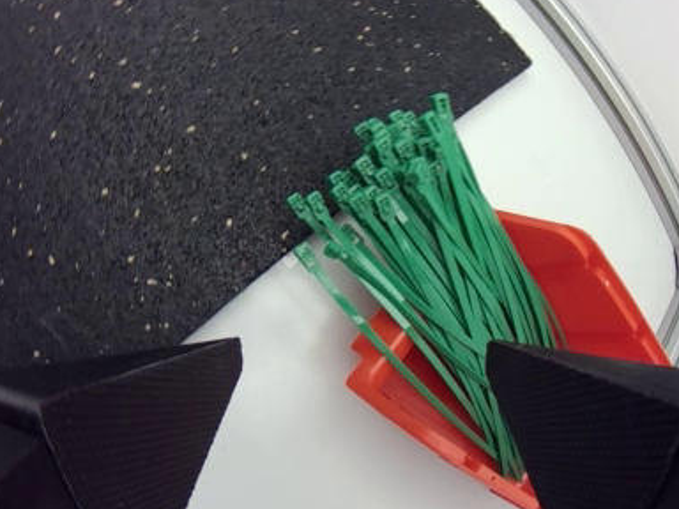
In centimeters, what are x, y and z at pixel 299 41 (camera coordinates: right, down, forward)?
(-3.4, -16.6, 28.3)

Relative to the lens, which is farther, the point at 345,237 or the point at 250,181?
the point at 250,181

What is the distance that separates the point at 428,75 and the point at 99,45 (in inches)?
10.73

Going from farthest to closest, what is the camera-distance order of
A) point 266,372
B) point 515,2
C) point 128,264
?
point 515,2
point 266,372
point 128,264

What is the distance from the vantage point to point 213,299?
0.25 m

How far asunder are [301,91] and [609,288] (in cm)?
25.0

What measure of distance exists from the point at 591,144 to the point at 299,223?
13.44 inches

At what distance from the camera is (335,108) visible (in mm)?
284

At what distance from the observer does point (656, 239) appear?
394mm

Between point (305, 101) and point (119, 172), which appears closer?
point (119, 172)

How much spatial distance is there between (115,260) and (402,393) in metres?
0.21

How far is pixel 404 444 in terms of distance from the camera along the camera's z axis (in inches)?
11.02

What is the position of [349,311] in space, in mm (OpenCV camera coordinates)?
(5, 30, 211)

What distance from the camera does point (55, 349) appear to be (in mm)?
215

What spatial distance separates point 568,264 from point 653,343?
0.09 meters

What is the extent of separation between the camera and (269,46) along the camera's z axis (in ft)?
0.91

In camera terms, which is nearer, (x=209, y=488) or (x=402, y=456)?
(x=209, y=488)

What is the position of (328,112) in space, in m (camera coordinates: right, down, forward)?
(-0.009, -0.104, 0.282)

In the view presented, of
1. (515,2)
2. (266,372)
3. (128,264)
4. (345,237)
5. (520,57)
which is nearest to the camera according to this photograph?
(345,237)

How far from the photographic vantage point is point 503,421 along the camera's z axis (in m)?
0.26

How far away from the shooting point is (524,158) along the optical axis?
1.116 feet

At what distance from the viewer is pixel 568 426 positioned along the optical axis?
6.2 centimetres

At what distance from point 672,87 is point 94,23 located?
597mm
